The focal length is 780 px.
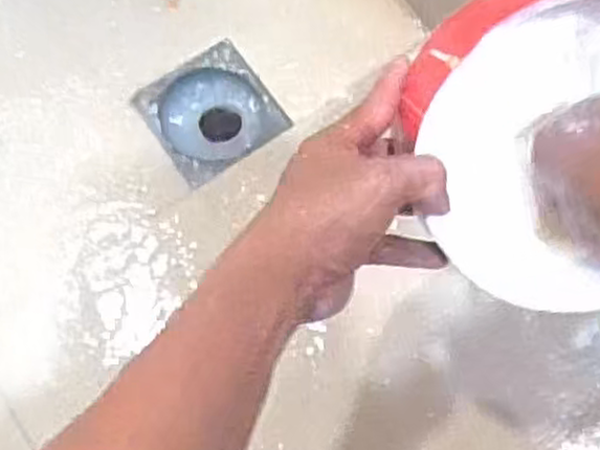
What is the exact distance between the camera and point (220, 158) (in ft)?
2.530

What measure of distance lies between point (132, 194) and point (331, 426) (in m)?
0.286

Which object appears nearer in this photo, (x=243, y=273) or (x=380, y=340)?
(x=243, y=273)

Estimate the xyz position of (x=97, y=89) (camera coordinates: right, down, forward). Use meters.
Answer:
(-0.202, -0.135, 0.776)

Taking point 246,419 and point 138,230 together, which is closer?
point 246,419

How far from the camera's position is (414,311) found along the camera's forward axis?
69.8 cm

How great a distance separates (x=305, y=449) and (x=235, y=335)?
1.244ft

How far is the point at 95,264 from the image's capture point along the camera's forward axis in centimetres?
73.1

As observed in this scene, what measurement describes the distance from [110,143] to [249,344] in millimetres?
475

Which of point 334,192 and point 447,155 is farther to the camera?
point 447,155

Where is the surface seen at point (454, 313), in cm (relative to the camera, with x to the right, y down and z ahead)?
(13.8, 7.9, 70.2)

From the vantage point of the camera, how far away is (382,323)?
0.695 meters

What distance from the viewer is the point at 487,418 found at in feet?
2.267

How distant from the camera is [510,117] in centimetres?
48.1

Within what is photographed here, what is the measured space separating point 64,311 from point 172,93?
0.793 ft

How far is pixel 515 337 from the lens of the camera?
2.306 feet

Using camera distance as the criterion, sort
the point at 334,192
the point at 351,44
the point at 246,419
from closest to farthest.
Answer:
the point at 246,419
the point at 334,192
the point at 351,44

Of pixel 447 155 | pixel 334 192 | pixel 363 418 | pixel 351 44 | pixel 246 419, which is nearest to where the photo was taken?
pixel 246 419

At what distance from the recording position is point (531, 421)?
27.19 inches

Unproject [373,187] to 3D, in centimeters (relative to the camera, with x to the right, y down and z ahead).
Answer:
(3.4, -1.7, 36.3)

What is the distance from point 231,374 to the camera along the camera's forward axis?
1.072 feet

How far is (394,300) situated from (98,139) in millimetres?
324

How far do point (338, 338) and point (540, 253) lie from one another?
0.844 ft
